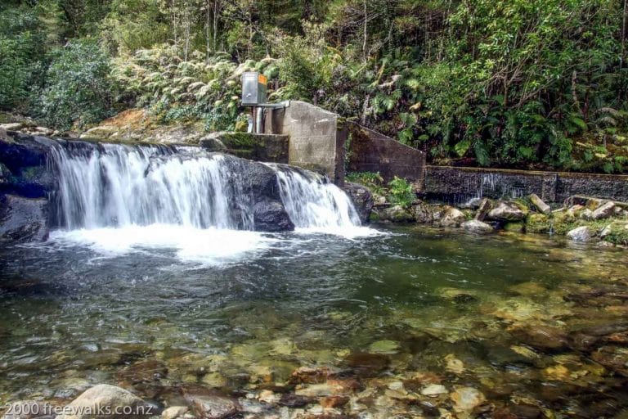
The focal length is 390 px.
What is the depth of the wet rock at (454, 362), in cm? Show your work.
Edges: (445, 364), (464, 364)
Actual size ≈ 14.8 cm
Size in the image = 464 - 445 = 19 px
Depth = focal length · actual size / size in the image = 390 · 14.8 / 19 = 303.8 cm
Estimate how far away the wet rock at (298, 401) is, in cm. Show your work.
Edges: (280, 397), (313, 402)
Actual size ≈ 21.0 cm
Size in the image = √((313 - 280)² + (402 - 397)²) = 33 px
Depth = focal length · actual size / size in the image = 390 · 21.0 / 33 = 248.2 cm
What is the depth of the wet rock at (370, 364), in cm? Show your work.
Edges: (345, 362), (389, 366)
Actual size ≈ 34.2 cm
Size in the image = √((389 - 345)² + (366 - 362)²) = 44 px
Depth = focal length · actual size / size in the image = 390 · 34.2 / 44 = 303.1 cm
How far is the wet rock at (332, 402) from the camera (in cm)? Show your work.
Edges: (319, 403), (349, 400)
Actual size ≈ 19.0 cm
Size in the image = √((349 - 319)² + (403 - 400)²) = 30 px
Depth = focal length · actual size / size in the image = 390 · 19.0 / 30 = 247.0 cm
